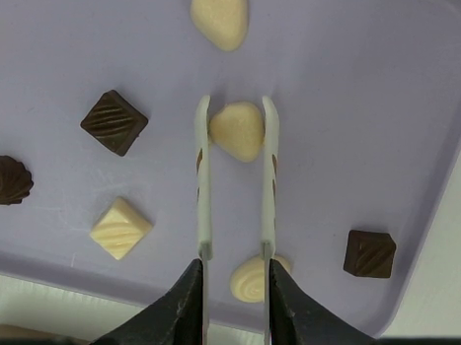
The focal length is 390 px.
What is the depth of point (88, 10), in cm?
20.3
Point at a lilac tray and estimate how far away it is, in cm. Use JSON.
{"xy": [373, 66], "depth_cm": 21.7}
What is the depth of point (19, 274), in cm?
23.5
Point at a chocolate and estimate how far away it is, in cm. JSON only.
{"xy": [115, 123], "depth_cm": 20.4}
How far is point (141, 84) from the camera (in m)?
0.214
